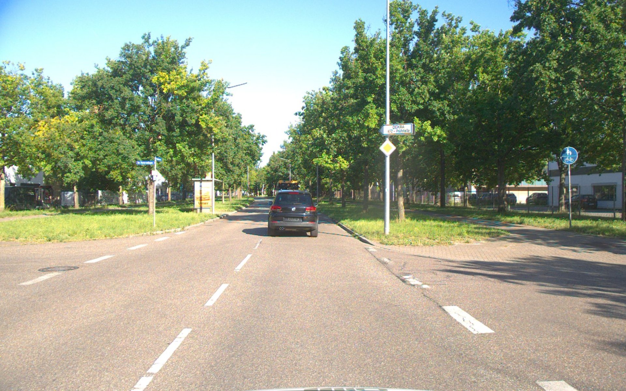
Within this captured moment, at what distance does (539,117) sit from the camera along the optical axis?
27150mm

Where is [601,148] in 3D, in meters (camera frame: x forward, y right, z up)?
(26.38, 14.17, 2.11)

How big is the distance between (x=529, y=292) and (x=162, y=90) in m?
24.6

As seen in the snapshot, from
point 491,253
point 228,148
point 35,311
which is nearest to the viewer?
point 35,311

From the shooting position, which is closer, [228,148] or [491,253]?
[491,253]

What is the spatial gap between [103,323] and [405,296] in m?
4.28

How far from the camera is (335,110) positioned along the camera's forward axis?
36032 millimetres

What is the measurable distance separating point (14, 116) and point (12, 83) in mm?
4561

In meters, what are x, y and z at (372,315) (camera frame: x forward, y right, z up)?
(6.72, 0.69, -1.50)

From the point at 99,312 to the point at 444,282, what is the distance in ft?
18.4

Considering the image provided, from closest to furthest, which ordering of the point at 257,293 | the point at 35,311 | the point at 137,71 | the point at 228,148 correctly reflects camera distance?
the point at 35,311
the point at 257,293
the point at 137,71
the point at 228,148

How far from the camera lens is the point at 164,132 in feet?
88.0

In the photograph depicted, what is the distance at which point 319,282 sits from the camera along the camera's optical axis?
30.0 feet

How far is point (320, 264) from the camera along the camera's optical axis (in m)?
11.6

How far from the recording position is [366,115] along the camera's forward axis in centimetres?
2201

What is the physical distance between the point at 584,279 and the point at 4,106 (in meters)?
35.2

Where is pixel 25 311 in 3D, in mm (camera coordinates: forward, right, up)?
(7089, -3936, -1534)

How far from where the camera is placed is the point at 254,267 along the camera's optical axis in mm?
11026

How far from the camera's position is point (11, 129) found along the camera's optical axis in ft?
104

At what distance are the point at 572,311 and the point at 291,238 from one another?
12.3 metres

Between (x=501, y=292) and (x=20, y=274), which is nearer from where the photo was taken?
(x=501, y=292)

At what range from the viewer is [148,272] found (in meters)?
10.5

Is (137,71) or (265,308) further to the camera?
(137,71)
